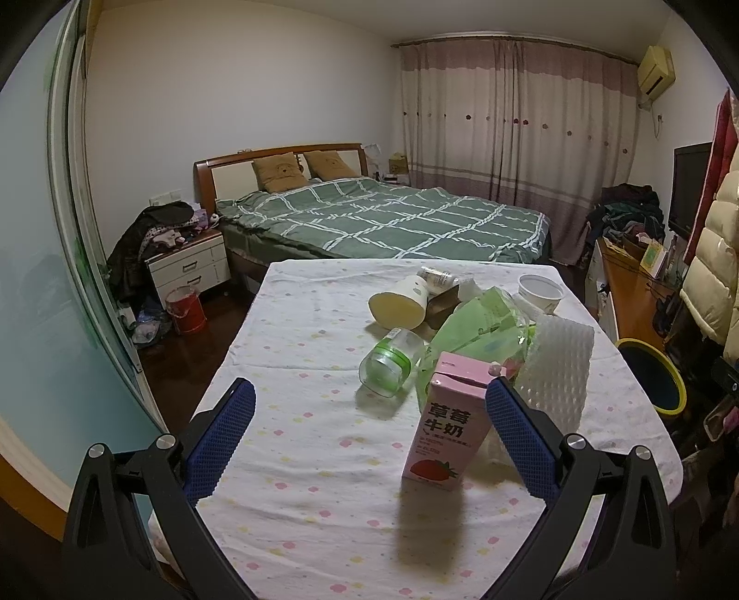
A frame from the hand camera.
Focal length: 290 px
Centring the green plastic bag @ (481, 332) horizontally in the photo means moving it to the left.
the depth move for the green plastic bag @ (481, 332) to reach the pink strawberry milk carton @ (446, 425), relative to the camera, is closer
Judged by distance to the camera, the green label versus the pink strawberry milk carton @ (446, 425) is farther.
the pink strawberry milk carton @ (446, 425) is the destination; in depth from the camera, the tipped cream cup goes closer
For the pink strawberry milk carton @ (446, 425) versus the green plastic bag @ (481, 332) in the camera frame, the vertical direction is down.
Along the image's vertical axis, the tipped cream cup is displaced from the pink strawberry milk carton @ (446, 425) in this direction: up.
